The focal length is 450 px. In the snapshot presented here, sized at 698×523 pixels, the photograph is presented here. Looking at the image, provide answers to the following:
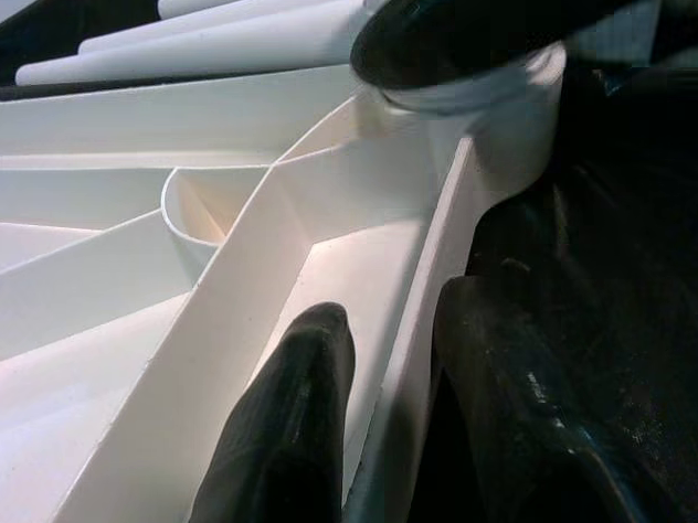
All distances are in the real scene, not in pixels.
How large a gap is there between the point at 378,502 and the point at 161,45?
199mm

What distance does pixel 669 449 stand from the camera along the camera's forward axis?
0.086m

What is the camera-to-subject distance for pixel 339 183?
0.148 metres

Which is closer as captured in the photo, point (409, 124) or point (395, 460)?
point (395, 460)

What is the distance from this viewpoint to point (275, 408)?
0.205 ft

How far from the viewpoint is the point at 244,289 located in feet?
0.438

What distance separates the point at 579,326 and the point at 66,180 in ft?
0.693

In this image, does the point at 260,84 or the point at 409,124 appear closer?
the point at 409,124

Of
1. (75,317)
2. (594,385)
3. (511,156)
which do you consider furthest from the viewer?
(75,317)

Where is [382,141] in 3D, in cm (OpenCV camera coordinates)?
(1.0, -3.4, 12.6)

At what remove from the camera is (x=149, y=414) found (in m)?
0.099

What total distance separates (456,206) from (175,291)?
10.5 centimetres

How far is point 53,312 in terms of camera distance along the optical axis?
0.165 m

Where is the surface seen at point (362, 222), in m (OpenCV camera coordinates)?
(0.005, -0.014, 0.163)

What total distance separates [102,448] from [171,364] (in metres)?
0.022

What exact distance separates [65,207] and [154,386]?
0.152 m

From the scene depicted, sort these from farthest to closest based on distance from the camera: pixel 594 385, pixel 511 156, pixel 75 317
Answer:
pixel 75 317 → pixel 511 156 → pixel 594 385

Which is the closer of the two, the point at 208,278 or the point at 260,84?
the point at 208,278

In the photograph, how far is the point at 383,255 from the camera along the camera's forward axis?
0.154 metres

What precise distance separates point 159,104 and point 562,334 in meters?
0.171

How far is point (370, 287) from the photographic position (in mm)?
146

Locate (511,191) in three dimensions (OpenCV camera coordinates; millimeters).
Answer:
(50, -21, 135)

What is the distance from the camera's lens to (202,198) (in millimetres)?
160
